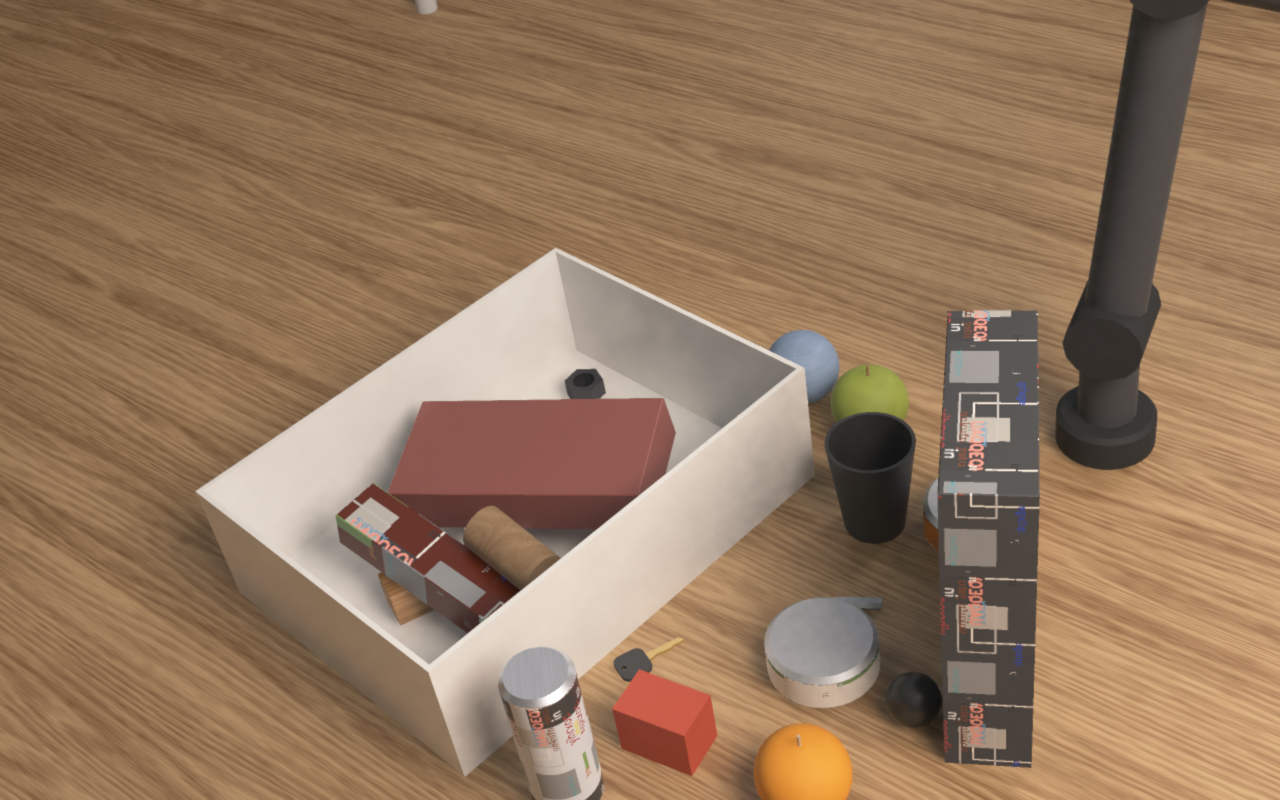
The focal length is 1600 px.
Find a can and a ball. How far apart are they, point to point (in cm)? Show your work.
Can: pixel (822, 652), depth ≈ 117.5 cm
Ball: pixel (913, 699), depth ≈ 113.1 cm
Offset in the image plane ≈ 6.5 cm
Depth offset = 117.5 - 113.1 = 4.4 cm
Distance = √(offset in the image plane² + depth offset²) = √(6.5² + 4.4²) = 7.8 cm
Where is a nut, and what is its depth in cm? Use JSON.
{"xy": [585, 384], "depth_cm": 149.7}
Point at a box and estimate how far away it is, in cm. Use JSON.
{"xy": [533, 459], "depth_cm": 130.4}
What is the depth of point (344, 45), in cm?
211.5
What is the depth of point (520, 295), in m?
1.457
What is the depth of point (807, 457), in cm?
135.0
